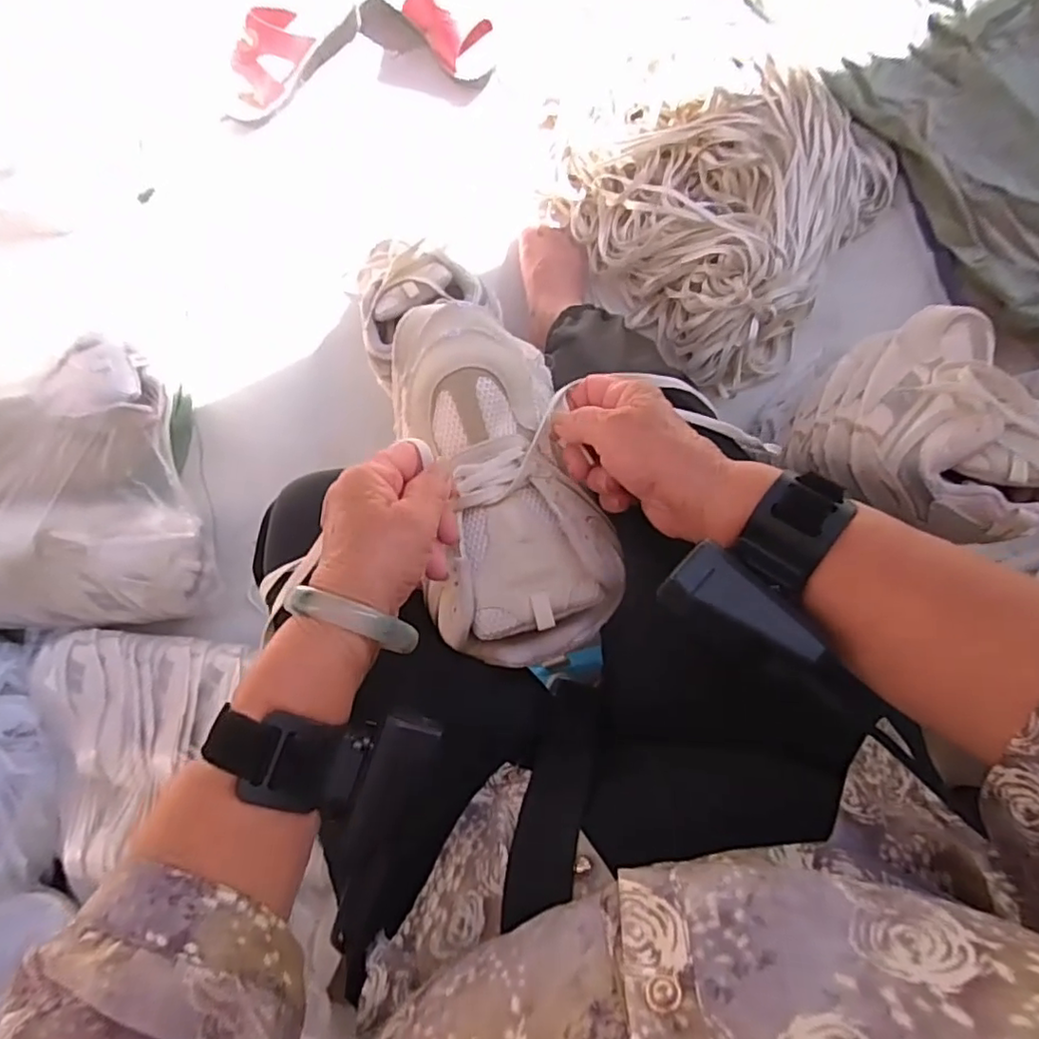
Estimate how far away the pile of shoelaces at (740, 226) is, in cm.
72.8
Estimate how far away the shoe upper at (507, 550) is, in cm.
39.1
